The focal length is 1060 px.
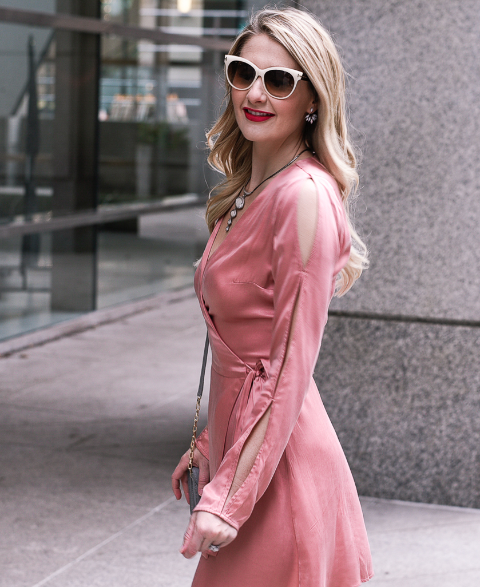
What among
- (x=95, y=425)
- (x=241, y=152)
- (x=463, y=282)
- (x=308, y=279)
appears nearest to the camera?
(x=308, y=279)

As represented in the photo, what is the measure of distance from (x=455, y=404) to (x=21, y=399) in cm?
349

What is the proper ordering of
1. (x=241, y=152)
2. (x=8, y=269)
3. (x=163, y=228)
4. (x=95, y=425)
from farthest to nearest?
(x=163, y=228), (x=8, y=269), (x=95, y=425), (x=241, y=152)

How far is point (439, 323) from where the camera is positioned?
17.2 feet

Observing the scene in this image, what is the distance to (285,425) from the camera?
2.17 meters

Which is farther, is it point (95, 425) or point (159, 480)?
point (95, 425)

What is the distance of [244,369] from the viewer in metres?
2.33

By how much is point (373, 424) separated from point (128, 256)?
6.75 m

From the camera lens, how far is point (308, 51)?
230 cm

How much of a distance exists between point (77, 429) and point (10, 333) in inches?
126

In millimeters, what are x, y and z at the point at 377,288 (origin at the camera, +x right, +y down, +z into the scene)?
(696, -27, 5310)

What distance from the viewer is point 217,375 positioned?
244 centimetres

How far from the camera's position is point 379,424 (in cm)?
537

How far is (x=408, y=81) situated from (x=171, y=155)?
26.3ft

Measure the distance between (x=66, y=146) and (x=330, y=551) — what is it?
855 cm

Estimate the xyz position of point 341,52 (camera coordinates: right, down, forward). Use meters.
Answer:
(0.51, -1.21, 5.28)

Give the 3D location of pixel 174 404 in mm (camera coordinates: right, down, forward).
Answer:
(-466, 789, 7501)

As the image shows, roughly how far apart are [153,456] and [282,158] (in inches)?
161

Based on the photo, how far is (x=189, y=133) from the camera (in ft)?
44.4

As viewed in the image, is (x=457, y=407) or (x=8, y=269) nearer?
(x=457, y=407)

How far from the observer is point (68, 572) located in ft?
14.7

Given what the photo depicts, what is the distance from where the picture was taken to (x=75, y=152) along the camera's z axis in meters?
10.6

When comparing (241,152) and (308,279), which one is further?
(241,152)
